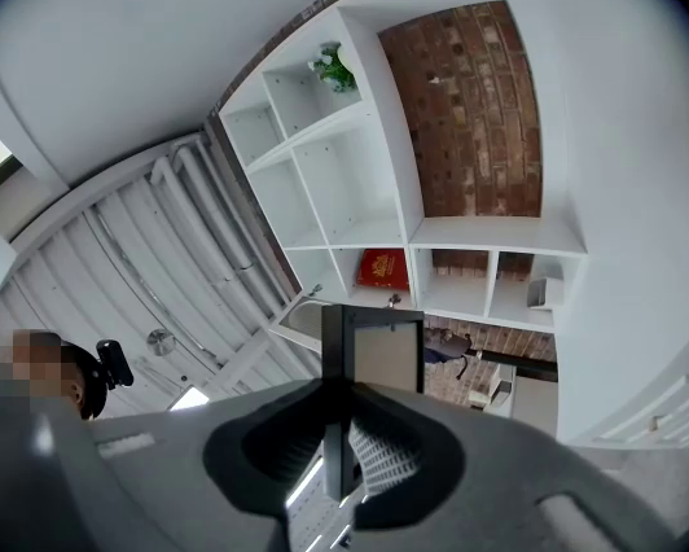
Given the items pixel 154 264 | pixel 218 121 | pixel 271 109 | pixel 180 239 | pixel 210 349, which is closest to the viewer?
pixel 271 109

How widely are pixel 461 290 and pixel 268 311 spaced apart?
1605 mm

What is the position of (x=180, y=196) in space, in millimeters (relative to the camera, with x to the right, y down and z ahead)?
(-1075, -548, 1016)

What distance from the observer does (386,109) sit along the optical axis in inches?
18.14

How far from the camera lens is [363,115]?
490 mm

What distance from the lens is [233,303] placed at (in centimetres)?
179.9

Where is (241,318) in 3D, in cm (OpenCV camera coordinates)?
(-108.3, 43.7, 187.2)

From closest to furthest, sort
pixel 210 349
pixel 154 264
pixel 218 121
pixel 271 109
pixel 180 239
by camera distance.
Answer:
pixel 271 109 → pixel 218 121 → pixel 154 264 → pixel 180 239 → pixel 210 349

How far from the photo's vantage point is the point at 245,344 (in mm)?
1884

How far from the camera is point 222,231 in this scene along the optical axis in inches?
51.20

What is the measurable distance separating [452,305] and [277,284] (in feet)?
4.858

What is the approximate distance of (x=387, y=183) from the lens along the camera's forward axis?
0.768m

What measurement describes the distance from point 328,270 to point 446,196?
78.0 centimetres

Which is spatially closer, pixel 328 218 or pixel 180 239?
pixel 328 218

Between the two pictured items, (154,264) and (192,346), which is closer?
(154,264)

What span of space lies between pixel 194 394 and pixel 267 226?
59.03 inches

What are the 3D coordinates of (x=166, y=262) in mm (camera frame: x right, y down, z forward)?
(-1484, -136, 1283)

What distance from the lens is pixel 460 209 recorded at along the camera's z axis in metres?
0.732

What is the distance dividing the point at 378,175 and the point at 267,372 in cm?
240.6

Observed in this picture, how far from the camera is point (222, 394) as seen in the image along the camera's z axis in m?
1.500

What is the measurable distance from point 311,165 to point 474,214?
67.3cm

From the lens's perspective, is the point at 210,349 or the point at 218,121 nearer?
the point at 218,121

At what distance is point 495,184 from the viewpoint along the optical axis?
60.2 centimetres
